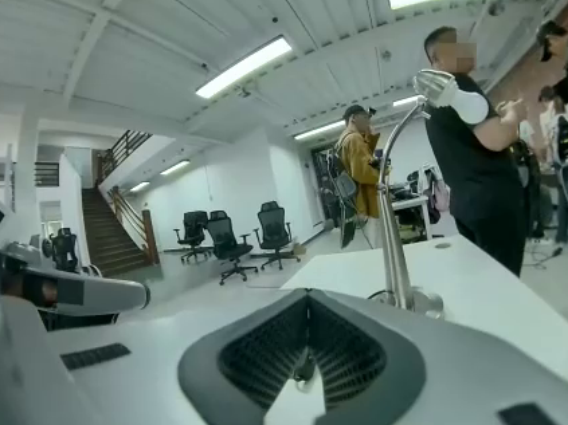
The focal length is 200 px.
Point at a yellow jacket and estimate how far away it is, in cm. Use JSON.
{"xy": [356, 148], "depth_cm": 146.0}
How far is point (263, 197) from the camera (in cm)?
422.0
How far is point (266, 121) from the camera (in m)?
4.23
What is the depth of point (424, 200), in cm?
227.9
